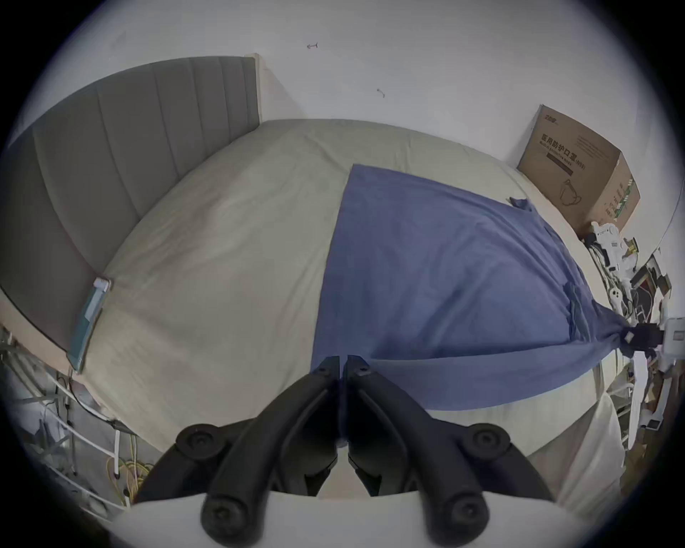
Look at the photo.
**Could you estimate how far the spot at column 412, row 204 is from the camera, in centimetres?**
33 cm

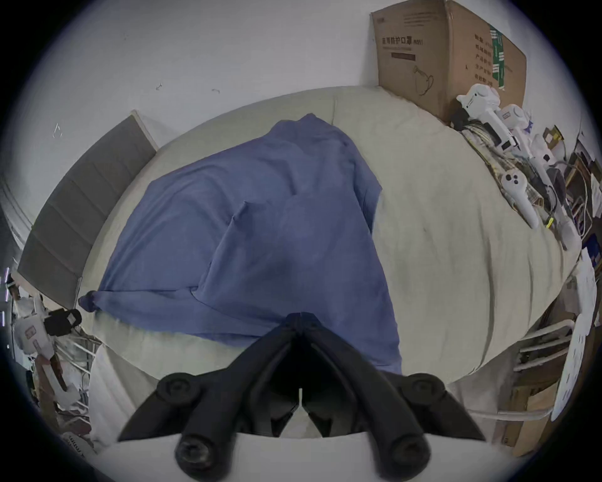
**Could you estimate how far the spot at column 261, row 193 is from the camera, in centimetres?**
27 cm

